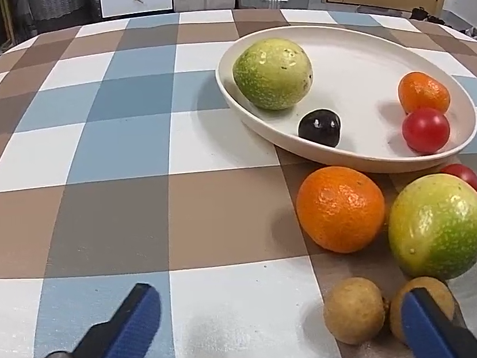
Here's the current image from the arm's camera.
**check: width of the small brown round fruit located at (354, 305) < 4 centimeters? Reply YES or NO.**
YES

**Distance of the big green-yellow fruit located at (437, 220) from the lens (centimeters)? Leave out the unit.**
16

**How far is the plate located at (357, 69) from me, looking through this camera (centimeters)? Leave out the unit.**
35

